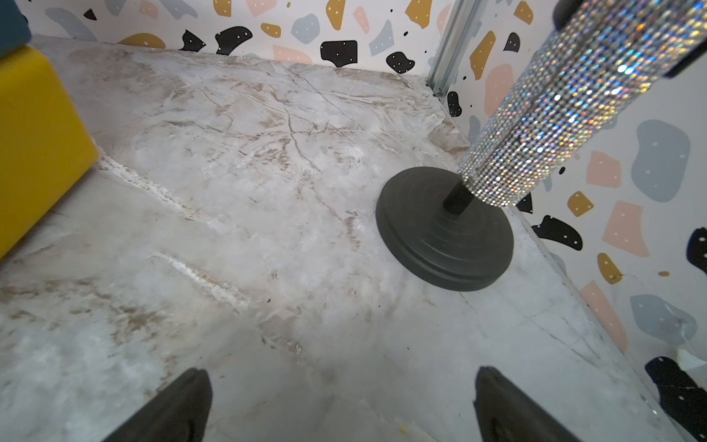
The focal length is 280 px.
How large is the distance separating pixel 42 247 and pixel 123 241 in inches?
1.61

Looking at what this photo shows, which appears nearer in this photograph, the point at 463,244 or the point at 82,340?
the point at 82,340

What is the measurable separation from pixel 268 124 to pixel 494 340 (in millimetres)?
257

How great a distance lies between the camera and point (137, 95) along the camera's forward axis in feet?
0.857

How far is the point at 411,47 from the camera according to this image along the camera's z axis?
0.434 metres

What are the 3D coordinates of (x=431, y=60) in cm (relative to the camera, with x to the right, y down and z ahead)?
(12.4, -24.1, 45.6)

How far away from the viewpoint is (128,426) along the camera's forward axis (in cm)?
6.5

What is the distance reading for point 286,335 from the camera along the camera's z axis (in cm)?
15.8

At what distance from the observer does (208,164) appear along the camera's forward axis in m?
0.227

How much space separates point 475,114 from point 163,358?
0.446 metres

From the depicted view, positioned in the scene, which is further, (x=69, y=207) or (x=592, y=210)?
(x=592, y=210)

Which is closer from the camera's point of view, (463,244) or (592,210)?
(463,244)

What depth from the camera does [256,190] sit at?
22.0cm

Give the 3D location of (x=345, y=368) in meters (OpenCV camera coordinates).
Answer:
(-0.005, 0.077, 0.154)

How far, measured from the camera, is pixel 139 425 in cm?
6.6

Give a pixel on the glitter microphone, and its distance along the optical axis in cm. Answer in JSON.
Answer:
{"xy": [552, 105], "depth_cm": 11.1}

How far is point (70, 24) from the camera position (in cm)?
31.0

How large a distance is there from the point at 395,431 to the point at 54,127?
0.250 metres
